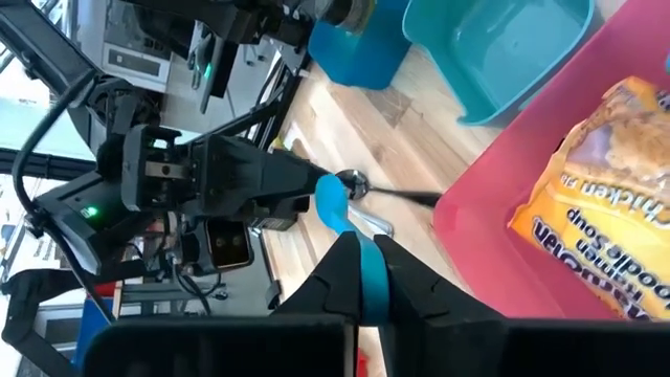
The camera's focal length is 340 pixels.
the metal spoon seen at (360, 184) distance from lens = 41.9 cm
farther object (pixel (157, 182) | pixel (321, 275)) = Pixel (157, 182)
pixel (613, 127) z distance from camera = 18.0 cm
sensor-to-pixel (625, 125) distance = 17.5 cm
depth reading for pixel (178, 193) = 24.2 cm
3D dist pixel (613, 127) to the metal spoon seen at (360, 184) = 26.8 cm
